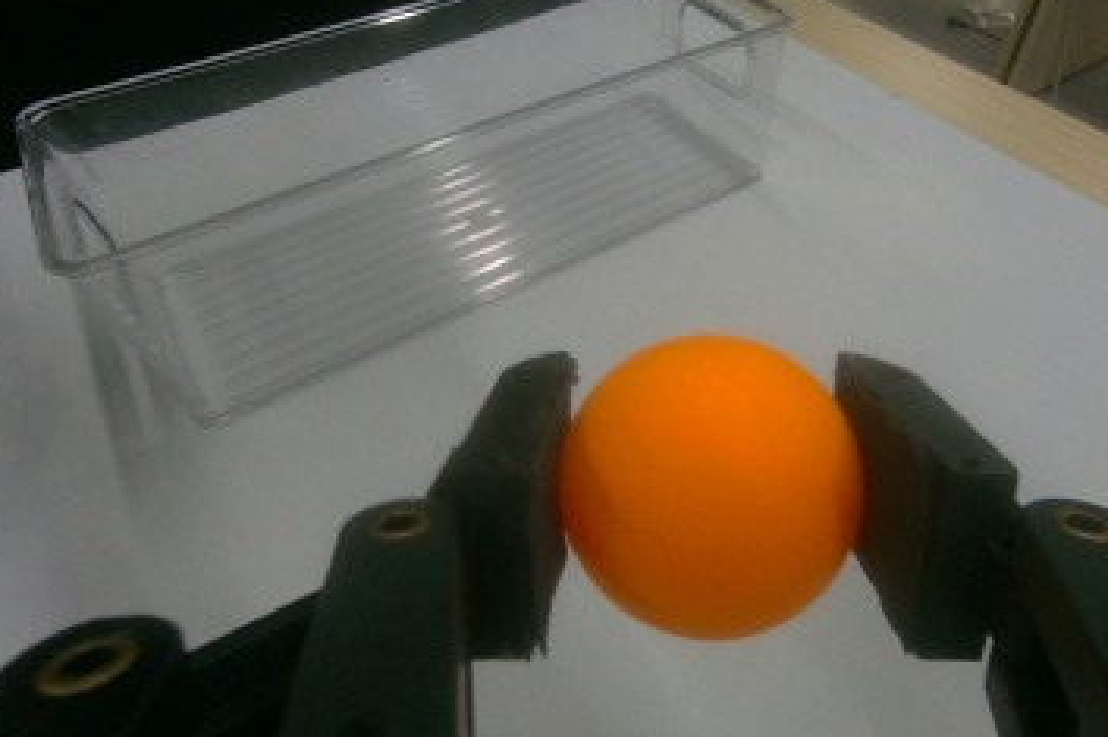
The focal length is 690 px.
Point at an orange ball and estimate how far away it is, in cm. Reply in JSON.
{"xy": [710, 459], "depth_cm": 7.5}
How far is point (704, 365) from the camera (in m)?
0.082
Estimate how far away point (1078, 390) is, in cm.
24.2
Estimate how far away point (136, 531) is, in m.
0.207
